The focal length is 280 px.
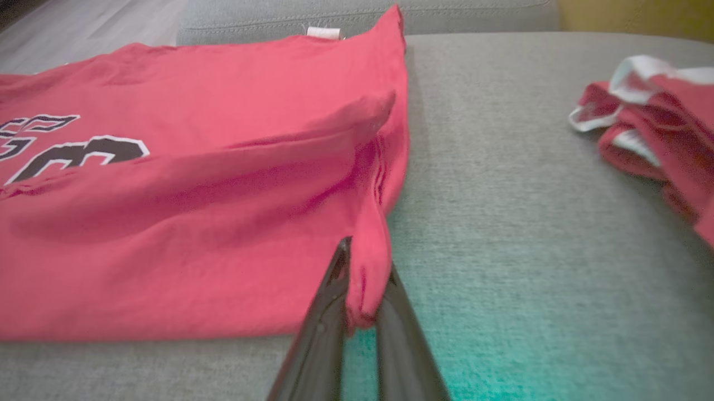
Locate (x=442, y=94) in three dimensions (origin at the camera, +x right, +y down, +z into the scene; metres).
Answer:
(0.050, -0.076, 0.162)

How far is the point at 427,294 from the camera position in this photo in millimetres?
97

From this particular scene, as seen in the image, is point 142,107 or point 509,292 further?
point 142,107

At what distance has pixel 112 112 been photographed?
168mm

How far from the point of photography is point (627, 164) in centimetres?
11.9

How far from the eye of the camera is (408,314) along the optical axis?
0.067 metres

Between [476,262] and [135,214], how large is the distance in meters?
0.131

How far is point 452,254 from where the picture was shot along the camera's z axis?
0.105 metres

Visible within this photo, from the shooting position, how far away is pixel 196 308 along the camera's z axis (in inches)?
3.63

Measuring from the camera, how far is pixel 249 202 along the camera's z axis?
0.346 feet

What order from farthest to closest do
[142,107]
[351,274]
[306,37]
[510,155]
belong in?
[306,37] > [142,107] > [510,155] > [351,274]

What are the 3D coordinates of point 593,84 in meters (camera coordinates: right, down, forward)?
(0.109, -0.064, 0.122)

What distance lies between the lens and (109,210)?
0.101 m

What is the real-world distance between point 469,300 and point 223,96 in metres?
0.179

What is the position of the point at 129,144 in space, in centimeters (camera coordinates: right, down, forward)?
(-12.2, -4.2, 14.4)

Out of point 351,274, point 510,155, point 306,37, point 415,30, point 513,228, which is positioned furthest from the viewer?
point 415,30

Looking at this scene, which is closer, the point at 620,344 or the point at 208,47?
the point at 620,344

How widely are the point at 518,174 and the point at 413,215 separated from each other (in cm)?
5.5

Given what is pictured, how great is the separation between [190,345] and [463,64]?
22.0 centimetres

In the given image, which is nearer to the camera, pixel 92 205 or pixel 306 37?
pixel 92 205

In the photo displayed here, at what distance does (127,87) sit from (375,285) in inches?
9.12

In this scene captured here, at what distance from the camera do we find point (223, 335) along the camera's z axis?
0.091 m

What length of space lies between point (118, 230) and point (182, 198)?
0.092ft
